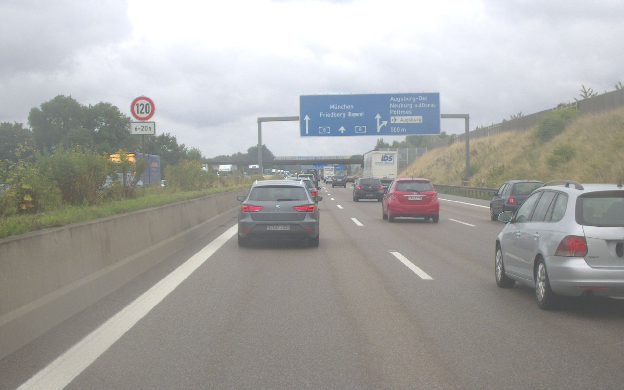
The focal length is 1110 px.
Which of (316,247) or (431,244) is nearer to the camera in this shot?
(316,247)

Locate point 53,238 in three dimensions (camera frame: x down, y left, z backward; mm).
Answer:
(473, 2584, -11204)

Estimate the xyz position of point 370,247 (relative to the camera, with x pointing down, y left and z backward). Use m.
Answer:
(1.19, -1.28, -23.48)

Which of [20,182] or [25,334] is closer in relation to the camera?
[25,334]

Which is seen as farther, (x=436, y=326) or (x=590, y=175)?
(x=590, y=175)

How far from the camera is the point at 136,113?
110 ft

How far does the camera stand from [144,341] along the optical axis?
1018 centimetres

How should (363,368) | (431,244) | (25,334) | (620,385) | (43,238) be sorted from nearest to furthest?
(620,385), (363,368), (25,334), (43,238), (431,244)

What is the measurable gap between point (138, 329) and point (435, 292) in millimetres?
4930

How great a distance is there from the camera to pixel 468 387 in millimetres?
8127

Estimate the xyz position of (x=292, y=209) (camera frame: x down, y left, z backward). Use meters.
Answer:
(0.35, 0.33, -21.62)

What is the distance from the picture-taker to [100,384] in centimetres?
812

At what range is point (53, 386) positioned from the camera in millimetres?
7986

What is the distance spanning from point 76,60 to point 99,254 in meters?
20.7

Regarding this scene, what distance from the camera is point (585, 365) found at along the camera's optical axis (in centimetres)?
909

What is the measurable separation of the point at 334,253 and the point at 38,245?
11.5 m

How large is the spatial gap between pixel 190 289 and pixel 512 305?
14.0ft

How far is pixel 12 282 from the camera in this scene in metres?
9.49

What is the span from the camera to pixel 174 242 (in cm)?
2021

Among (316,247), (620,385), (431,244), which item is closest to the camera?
(620,385)

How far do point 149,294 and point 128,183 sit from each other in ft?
42.0

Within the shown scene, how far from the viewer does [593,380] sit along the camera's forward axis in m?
8.32

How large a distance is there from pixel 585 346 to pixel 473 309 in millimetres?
2709
